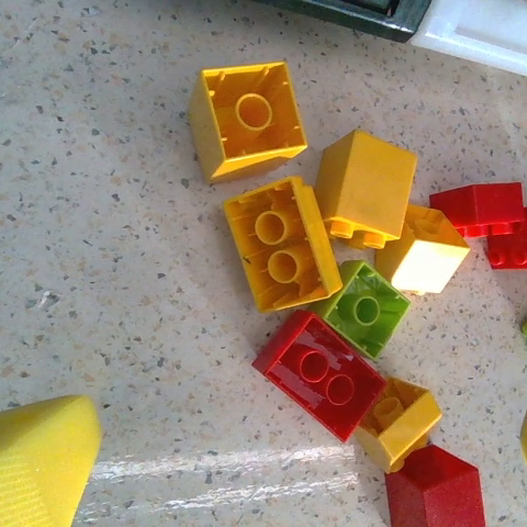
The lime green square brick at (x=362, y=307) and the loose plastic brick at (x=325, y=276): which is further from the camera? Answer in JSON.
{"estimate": "lime green square brick"}

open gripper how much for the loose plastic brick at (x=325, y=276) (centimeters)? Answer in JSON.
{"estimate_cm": 3.5}

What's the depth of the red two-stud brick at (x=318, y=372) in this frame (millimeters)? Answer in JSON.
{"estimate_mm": 176}

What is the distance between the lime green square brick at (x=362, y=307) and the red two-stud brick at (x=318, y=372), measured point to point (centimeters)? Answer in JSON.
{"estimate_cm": 3.5}

